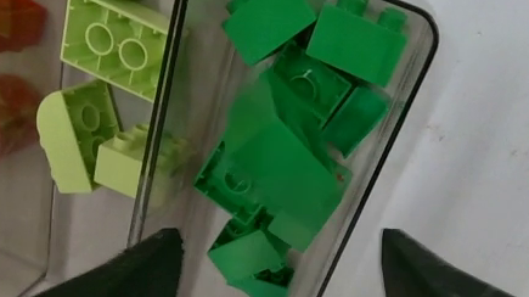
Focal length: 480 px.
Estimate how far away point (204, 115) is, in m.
0.222
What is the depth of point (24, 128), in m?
0.229
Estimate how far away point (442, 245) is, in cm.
22.5
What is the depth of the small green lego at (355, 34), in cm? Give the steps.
Physical size: about 3.0 cm
Opposite edges: (319, 19), (401, 53)
Size in the image = sqrt((401 - 319)^2 + (53 - 19)^2) = 89 px
Depth = focal length * physical size / size in the image = 480 * 3.0 / 89 = 16.2 cm
